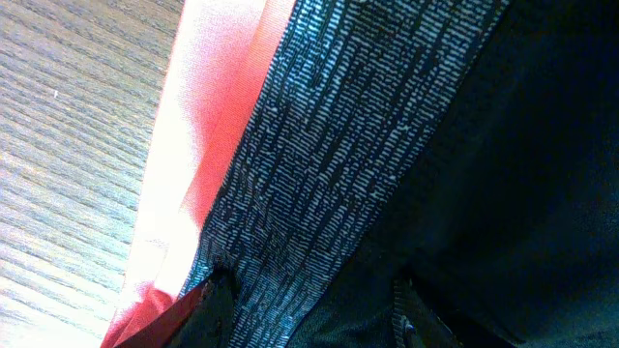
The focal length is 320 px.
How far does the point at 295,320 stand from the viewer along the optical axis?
100 mm

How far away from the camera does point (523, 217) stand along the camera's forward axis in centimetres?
8.9

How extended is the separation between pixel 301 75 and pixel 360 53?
0.015 metres

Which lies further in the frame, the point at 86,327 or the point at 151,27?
the point at 86,327

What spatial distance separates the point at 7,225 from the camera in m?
0.096

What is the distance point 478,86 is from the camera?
7.8 centimetres

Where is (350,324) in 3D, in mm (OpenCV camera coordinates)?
(12, 48, 100)

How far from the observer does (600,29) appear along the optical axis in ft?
0.240

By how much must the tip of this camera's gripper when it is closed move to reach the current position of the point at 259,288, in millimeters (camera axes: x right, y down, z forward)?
(-15, 2, 2)

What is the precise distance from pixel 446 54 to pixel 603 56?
0.038 meters

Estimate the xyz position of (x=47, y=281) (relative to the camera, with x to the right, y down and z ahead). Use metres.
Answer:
(-0.087, 0.035, 0.102)

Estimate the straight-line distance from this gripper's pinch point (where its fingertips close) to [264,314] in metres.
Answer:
0.019

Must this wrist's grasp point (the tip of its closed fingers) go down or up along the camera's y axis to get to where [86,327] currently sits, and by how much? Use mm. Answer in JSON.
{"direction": "down", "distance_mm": 19}

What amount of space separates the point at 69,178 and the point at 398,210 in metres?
0.096

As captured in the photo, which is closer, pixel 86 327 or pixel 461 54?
pixel 461 54

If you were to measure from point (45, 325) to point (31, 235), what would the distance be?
3.5 centimetres

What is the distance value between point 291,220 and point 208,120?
0.118 ft

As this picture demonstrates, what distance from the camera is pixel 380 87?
79 millimetres

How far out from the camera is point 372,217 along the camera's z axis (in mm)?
89

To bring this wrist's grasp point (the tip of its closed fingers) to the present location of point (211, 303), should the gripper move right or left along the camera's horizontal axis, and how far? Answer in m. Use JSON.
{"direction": "left", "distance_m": 0.024}

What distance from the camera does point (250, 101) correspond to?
0.268 feet

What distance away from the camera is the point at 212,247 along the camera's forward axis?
9.4 centimetres

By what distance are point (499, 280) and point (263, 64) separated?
9.3cm

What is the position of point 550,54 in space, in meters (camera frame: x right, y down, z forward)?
(0.058, -0.029, 0.076)
